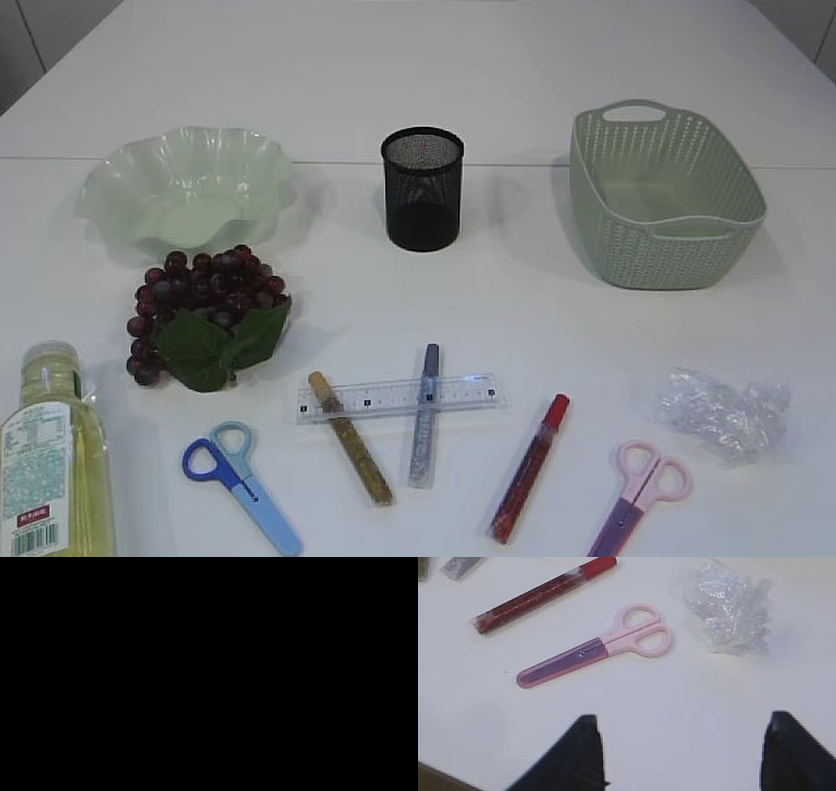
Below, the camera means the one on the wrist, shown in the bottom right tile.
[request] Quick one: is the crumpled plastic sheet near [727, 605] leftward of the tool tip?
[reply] No.
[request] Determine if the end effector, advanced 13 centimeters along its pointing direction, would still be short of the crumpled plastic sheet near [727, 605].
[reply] Yes.
